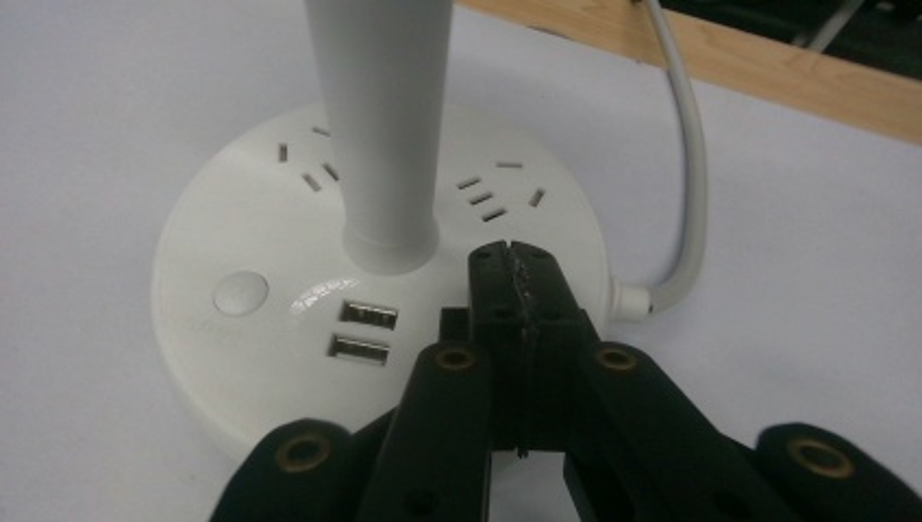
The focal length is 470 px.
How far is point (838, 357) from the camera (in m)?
0.150
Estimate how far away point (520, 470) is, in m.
0.107
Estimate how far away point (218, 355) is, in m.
0.103
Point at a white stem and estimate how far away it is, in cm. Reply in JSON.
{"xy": [381, 131], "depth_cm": 8.3}
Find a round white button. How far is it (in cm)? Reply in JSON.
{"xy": [240, 294], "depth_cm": 11.0}
